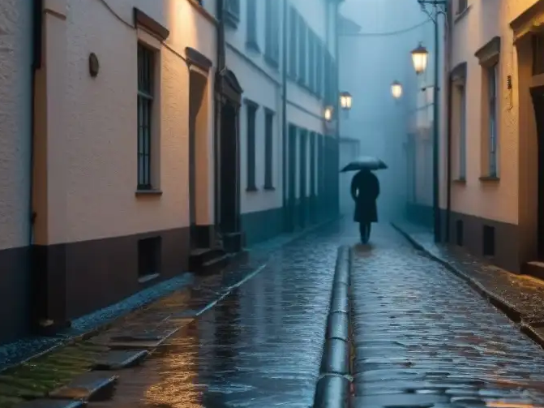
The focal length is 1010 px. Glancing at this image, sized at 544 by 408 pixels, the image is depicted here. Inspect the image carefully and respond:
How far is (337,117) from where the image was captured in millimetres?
40751

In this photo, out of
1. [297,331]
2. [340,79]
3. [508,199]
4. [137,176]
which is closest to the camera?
[297,331]

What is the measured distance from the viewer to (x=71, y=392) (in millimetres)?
6186

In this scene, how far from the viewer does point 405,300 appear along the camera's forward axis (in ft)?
36.8

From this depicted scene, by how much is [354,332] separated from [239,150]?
10496mm

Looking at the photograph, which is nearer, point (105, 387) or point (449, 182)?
point (105, 387)

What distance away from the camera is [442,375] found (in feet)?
22.6

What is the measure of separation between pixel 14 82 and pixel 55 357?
2.31m

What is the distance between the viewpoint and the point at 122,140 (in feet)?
37.5

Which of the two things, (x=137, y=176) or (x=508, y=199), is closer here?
(x=137, y=176)

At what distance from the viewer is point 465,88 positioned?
19.0m

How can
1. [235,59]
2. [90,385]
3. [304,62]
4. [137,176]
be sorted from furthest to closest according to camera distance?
[304,62] → [235,59] → [137,176] → [90,385]

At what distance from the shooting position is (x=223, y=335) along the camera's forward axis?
28.7ft

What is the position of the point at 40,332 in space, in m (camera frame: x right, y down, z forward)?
(-1.97, 1.09, 8.54)

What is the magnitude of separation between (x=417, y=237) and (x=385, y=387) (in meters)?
17.9

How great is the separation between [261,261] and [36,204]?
29.6ft

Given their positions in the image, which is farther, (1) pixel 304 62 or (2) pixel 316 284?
(1) pixel 304 62

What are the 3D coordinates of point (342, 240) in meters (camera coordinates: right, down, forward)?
(1.74, 0.90, 24.93)

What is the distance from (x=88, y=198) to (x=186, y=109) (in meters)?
4.80

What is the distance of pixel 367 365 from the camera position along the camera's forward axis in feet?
24.0

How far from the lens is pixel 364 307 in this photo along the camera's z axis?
10730 mm

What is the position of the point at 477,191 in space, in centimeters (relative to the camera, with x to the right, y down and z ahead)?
(354, -21, 1734)

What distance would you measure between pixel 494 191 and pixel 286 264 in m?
3.60
